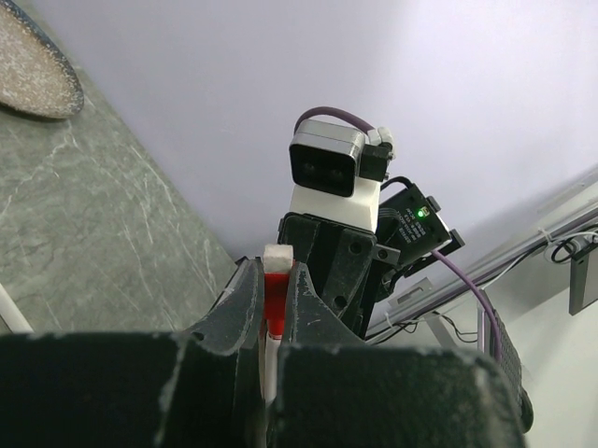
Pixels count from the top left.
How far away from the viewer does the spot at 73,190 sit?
around 47.5 centimeters
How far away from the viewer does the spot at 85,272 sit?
around 41.6 centimeters
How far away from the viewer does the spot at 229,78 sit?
around 71.4 centimeters
